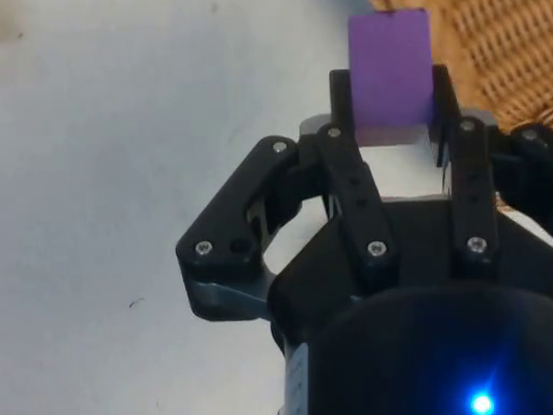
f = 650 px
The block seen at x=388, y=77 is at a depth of 20.0 cm.
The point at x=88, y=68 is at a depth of 39.7 cm.
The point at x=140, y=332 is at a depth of 53.2 cm.
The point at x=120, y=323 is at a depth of 52.6 cm.
